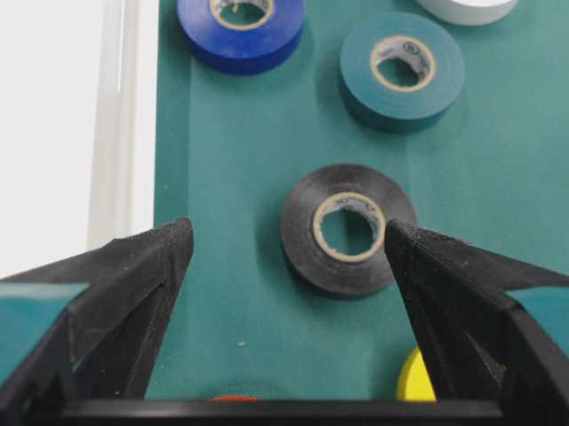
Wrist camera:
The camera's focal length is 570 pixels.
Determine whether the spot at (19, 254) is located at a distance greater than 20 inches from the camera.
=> no
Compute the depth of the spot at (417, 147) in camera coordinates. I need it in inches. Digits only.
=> 12.8
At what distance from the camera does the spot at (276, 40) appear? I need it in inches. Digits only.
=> 12.7
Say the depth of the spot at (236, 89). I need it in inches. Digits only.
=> 13.1
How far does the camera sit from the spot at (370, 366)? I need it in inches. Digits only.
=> 11.1
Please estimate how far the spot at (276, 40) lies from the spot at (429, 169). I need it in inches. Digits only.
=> 4.5
